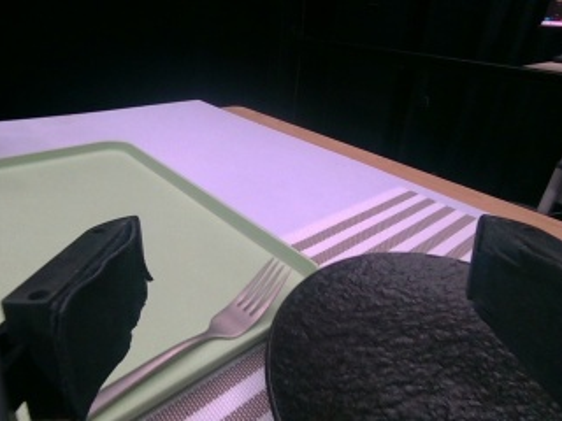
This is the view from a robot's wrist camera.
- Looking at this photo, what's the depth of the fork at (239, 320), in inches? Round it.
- 10 in
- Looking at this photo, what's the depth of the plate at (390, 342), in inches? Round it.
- 9 in
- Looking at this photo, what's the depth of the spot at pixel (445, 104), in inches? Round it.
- 81 in
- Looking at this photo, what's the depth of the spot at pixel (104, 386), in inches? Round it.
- 8 in
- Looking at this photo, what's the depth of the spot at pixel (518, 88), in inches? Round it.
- 71 in
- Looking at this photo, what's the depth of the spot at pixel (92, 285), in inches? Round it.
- 3 in
